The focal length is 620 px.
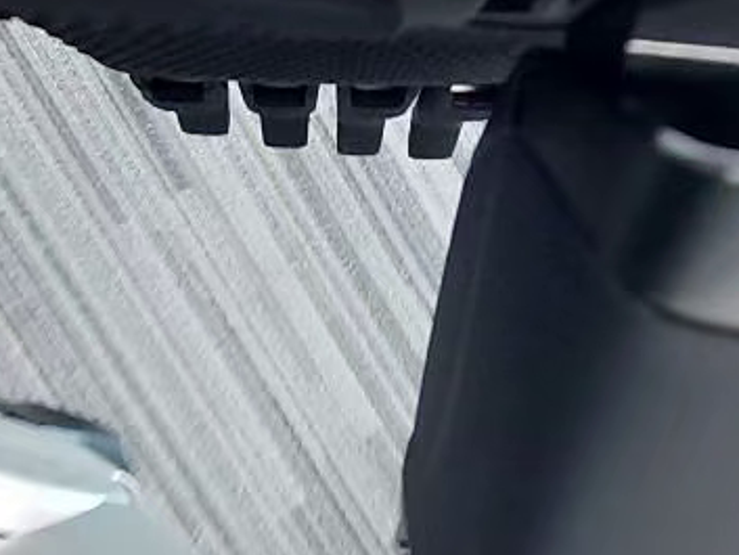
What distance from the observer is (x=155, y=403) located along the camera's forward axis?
1.869 ft

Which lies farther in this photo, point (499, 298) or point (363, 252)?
point (363, 252)

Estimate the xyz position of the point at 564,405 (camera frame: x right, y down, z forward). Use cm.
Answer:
(1.4, 0.9, 4.8)

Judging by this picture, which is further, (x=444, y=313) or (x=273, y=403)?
(x=273, y=403)

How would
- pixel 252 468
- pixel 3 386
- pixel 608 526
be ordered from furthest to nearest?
pixel 252 468
pixel 3 386
pixel 608 526

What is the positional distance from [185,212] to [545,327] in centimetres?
59.3

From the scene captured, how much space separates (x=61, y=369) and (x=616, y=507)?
0.567m

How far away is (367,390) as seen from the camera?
0.674 m

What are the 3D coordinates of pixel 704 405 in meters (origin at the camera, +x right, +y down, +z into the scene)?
(0.022, 0.008, 0.043)

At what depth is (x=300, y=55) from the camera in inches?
2.48

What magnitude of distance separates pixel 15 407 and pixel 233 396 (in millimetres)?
186

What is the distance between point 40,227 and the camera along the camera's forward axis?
0.539 m

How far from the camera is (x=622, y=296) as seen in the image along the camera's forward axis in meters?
0.043

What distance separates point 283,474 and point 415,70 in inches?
23.62

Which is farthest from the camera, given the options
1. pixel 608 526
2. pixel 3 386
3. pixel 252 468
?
pixel 252 468

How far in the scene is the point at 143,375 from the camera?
1.860 feet

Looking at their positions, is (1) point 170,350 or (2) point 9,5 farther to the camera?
(1) point 170,350

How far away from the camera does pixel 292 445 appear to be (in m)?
0.628

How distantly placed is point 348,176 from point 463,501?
65.7 cm

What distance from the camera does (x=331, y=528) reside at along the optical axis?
63.6 centimetres

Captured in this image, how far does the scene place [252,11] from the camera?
0.050 metres

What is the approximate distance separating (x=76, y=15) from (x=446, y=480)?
0.054 m

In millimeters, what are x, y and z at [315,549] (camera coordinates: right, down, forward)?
(-54, 260, 626)
